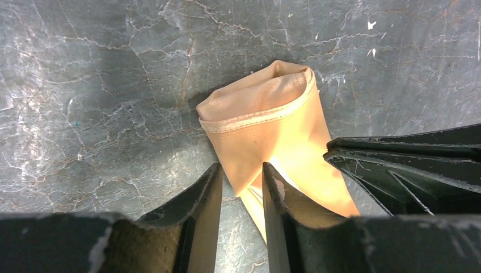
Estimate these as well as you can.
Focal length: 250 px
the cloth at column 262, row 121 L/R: right
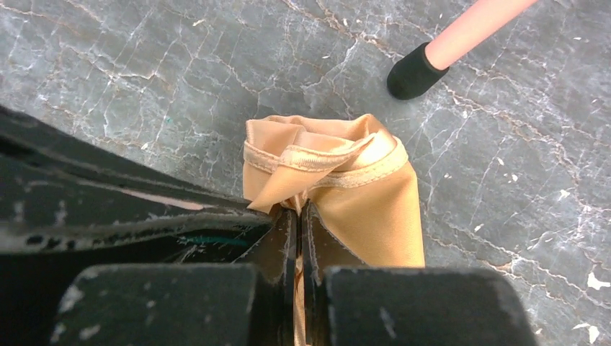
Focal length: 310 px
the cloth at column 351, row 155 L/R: right
